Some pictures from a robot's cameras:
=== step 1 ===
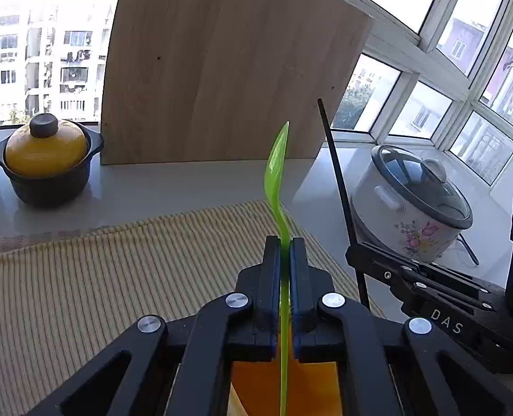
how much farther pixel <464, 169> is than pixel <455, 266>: 806 millimeters
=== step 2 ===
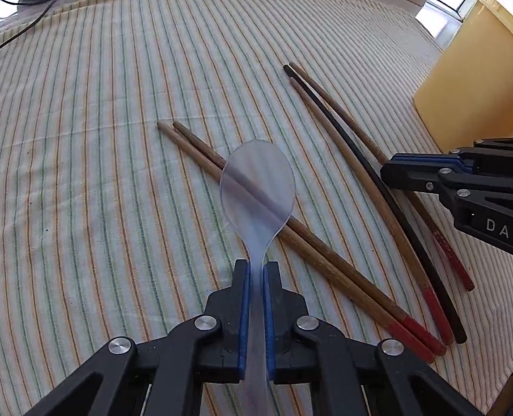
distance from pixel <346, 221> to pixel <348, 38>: 227 millimeters
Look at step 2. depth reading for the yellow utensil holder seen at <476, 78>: 147 millimeters
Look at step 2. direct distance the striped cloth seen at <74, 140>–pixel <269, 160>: 116 millimeters
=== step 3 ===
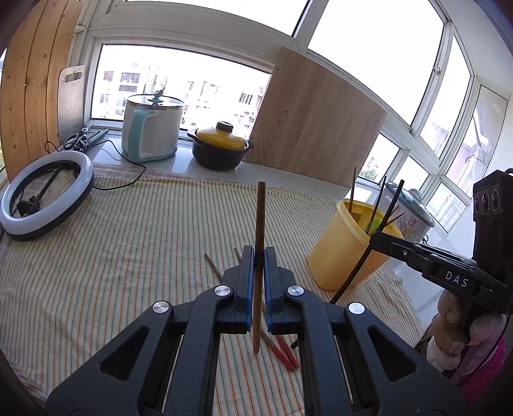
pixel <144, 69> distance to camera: 467 millimeters
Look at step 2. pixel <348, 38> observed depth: 254 millimeters
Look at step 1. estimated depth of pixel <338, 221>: 582 millimeters
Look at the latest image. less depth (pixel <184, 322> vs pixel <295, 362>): pixel <184, 322>
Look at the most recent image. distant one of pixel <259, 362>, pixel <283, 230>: pixel <283, 230>
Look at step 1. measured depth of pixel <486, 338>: 92 millimeters
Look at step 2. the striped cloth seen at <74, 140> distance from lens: 134 millimeters
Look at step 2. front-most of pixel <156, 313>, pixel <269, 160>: pixel <156, 313>
